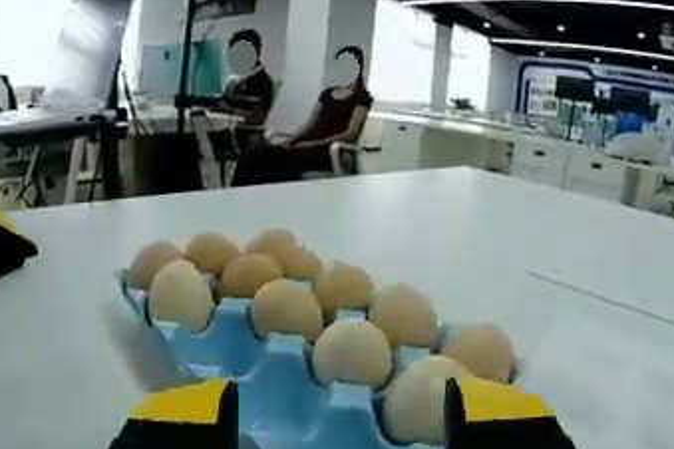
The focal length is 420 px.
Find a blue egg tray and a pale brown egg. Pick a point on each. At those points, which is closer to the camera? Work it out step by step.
Blue egg tray: pixel (319, 430), depth: about 15.8 cm
Pale brown egg: pixel (283, 308), depth: about 21.8 cm
Depths: 15.8 < 21.8
Answer: blue egg tray
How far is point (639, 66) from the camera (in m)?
5.243
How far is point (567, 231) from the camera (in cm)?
59.3
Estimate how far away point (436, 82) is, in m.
6.096
